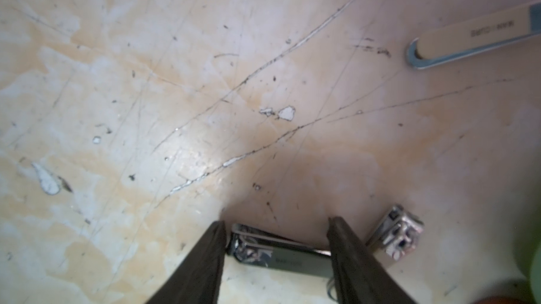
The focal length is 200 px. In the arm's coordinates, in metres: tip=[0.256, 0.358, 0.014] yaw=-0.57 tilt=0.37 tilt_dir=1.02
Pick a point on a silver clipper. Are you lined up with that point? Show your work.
Silver clipper: at (278, 251)
Where the gripper would land: (274, 237)
Offset right in the picture ≈ 0.002 m
Offset up in the picture ≈ -0.005 m
Picture right, in the arm's axes = (cos(yaw), sin(yaw)) = (cos(-0.57), sin(-0.57)) = (0.842, -0.540)
Picture up, in the arm's axes = (-sin(yaw), cos(yaw)) = (0.540, 0.842)
Move = offset right × picture right + offset up × picture up = 0.002 × (0.842, -0.540) + (-0.005) × (0.540, 0.842) = (-0.001, -0.005) m
New position = tip + move = (0.256, 0.358) + (-0.001, -0.005) = (0.255, 0.353) m
Length of the move = √((-0.001)² + (-0.005)²) = 0.005 m
Lined up (within 0.02 m)? 0.005 < 0.02, so yes
